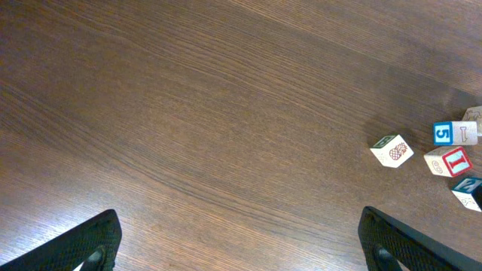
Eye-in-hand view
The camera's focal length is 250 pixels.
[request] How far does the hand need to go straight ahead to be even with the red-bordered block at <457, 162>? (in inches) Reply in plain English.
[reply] 7 in more.
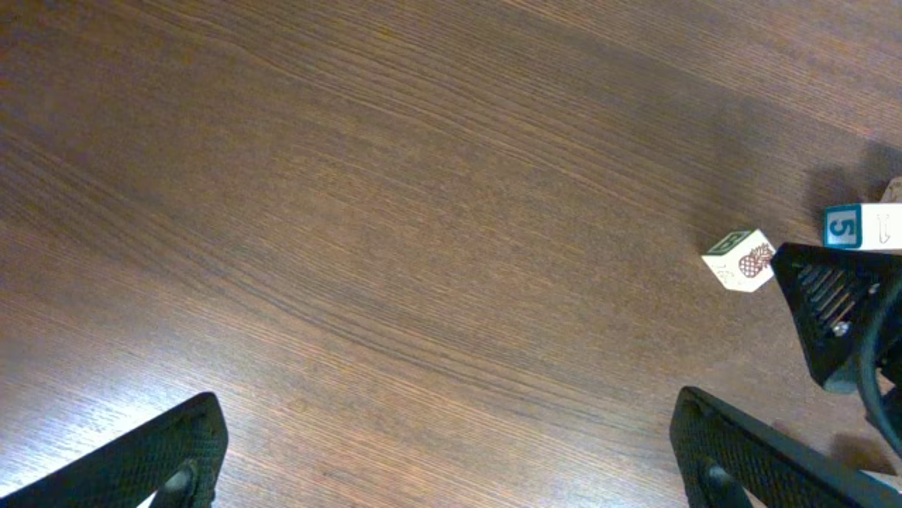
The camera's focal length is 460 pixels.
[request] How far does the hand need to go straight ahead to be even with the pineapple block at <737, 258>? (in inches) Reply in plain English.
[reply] 8 in more.
